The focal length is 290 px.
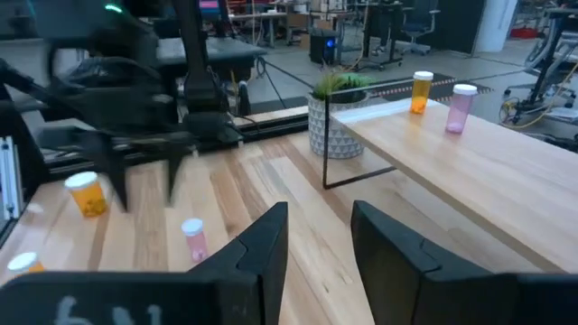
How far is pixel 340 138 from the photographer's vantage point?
2.039 feet

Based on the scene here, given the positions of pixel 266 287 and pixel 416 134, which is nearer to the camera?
pixel 266 287

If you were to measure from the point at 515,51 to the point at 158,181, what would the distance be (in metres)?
6.800

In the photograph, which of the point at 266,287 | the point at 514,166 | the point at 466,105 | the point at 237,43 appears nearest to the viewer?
the point at 266,287

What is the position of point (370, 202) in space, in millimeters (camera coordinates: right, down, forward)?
(132, 67, 514)

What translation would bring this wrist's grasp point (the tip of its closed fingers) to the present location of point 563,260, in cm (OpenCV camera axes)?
(18.4, 5.2, 10.3)

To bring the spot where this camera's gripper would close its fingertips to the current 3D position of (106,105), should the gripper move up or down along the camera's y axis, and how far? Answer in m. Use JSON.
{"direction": "up", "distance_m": 0.072}

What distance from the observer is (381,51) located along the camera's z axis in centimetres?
509.5

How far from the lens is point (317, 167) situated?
2.035 ft

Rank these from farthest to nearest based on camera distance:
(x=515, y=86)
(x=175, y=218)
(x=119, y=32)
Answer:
(x=515, y=86) > (x=175, y=218) > (x=119, y=32)

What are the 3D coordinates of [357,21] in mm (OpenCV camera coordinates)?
(1040, -2413, 4928)

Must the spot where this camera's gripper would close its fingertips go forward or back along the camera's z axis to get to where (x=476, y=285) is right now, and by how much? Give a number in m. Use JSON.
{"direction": "back", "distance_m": 0.065}

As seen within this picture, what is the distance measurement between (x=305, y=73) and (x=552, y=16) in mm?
2761

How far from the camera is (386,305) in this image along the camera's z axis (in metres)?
0.076

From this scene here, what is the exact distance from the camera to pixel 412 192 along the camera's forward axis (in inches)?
21.04

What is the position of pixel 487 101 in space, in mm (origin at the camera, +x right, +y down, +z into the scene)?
(2293, -750, 3485)

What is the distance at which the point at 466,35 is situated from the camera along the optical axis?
5.226 metres

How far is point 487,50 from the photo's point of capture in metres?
5.362

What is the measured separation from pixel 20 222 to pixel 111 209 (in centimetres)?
14.4

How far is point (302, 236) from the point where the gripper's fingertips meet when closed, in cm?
35.1

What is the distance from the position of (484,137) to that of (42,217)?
27.94 inches

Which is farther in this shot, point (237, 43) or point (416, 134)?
point (237, 43)

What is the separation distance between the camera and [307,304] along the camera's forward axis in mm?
347

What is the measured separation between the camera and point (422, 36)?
5626 millimetres

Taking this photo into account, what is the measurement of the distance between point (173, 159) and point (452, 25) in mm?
6317

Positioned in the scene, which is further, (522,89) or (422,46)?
(422,46)

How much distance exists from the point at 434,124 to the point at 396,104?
96 millimetres
